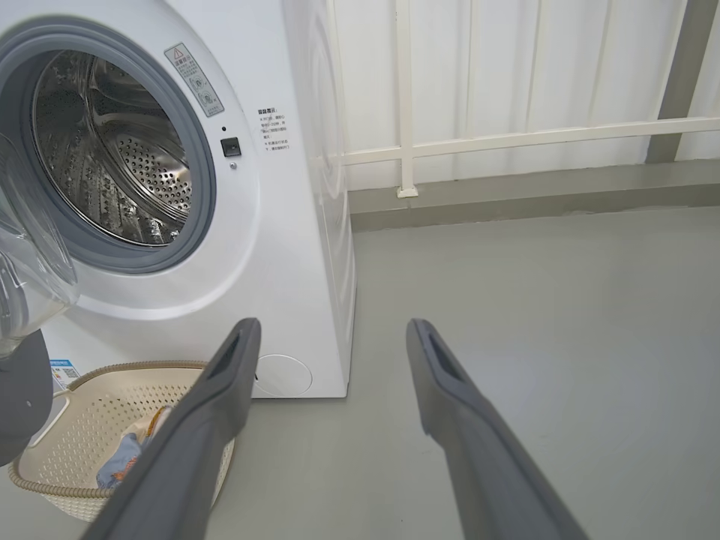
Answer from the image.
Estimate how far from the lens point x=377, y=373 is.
72.2 centimetres
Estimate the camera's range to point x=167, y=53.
38.7 centimetres
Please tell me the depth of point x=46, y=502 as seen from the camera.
52.8 centimetres
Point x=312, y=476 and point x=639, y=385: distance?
55.2 centimetres
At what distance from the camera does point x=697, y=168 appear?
126.9 centimetres
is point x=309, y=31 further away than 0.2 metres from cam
Yes
